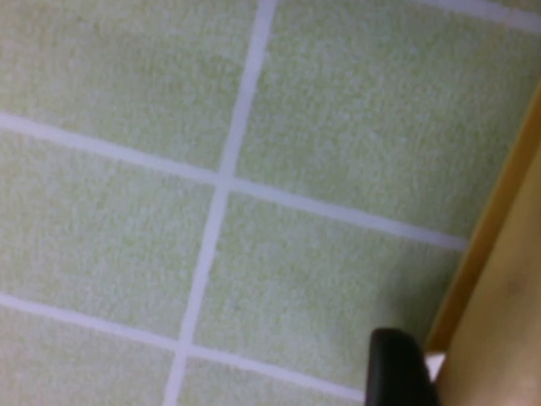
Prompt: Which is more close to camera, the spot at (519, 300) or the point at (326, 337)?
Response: the spot at (519, 300)

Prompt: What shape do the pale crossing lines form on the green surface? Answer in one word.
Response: Rectangles

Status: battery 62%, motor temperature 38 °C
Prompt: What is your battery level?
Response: 62%

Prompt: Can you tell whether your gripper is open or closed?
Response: No, not enough of the gripper is visible to tell whether it is open or closed.

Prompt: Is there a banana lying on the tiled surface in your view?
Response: No, there isn't.

